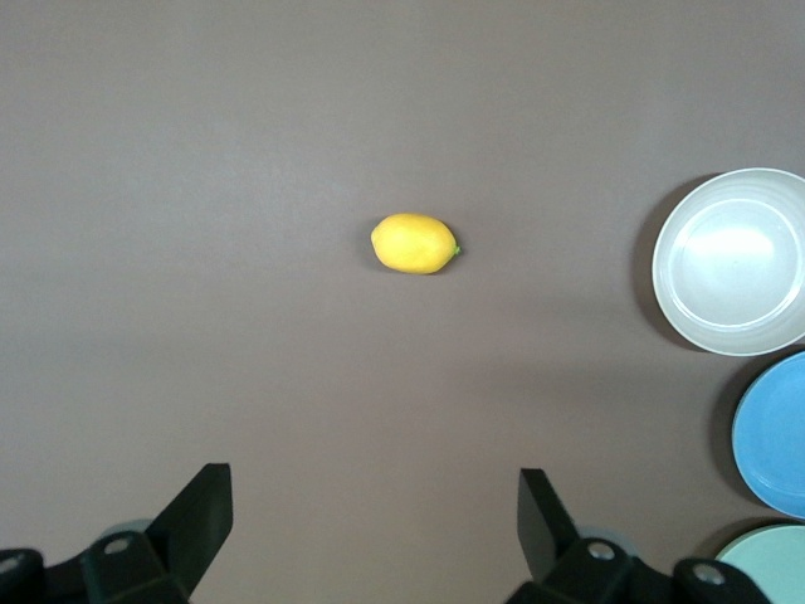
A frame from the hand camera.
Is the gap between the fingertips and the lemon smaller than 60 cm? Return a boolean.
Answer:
True
